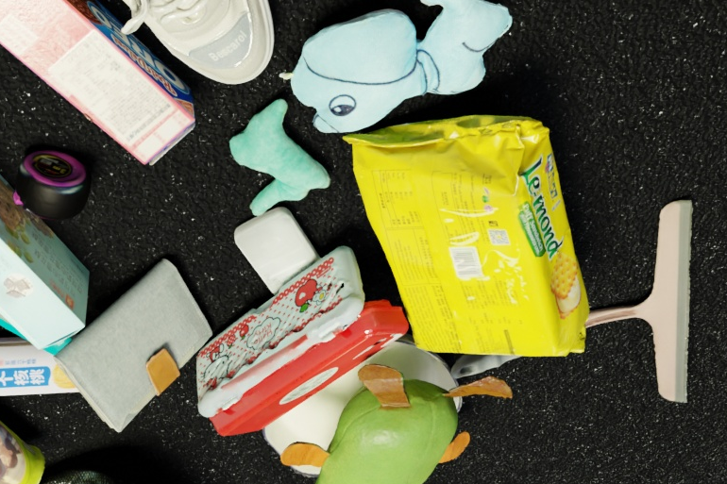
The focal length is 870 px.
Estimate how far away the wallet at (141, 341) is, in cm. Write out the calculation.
Opposite edges: (83, 397), (193, 296)
Physical size: about 13.3 cm
Size in pixels = sqrt((193 - 83)^2 + (397 - 296)^2) = 149 px
Depth = focal length * physical size / size in pixels = 870 * 13.3 / 149 = 77.7 cm
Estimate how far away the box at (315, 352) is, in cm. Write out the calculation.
Opposite edges: (216, 430), (399, 307)
Physical size: about 19.9 cm
Size in pixels = sqrt((399 - 216)^2 + (430 - 307)^2) = 220 px
Depth = focal length * physical size / size in pixels = 870 * 19.9 / 220 = 78.7 cm
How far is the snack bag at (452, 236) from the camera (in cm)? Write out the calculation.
Opposite edges: (442, 119), (498, 355)
Physical size: about 20.2 cm
Size in pixels = sqrt((498 - 442)^2 + (355 - 119)^2) = 243 px
Depth = focal length * physical size / size in pixels = 870 * 20.2 / 243 = 72.3 cm
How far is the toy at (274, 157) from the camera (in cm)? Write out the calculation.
Opposite edges: (258, 112), (298, 201)
Physical size: about 8.0 cm
Size in pixels = sqrt((298 - 258)^2 + (201 - 112)^2) = 98 px
Depth = focal length * physical size / size in pixels = 870 * 8.0 / 98 = 71.0 cm
